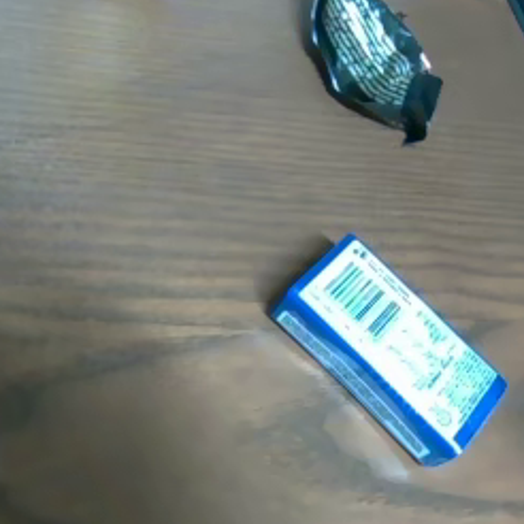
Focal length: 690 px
### Jaw opening for the small blue box?
1.5 inches

### Work out how long the small blue box is.
3.0 inches

### How far does the small blue box lie from the point of view of this shot?
8.9 inches

